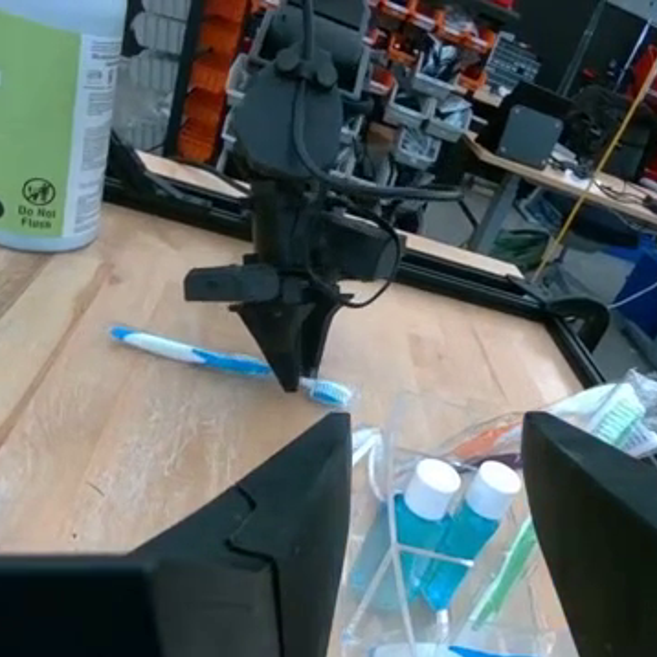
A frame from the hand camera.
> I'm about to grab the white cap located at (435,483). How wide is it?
2.0 centimetres
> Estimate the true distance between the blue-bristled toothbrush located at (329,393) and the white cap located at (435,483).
20.6 centimetres
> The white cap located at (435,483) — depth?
27.4 centimetres
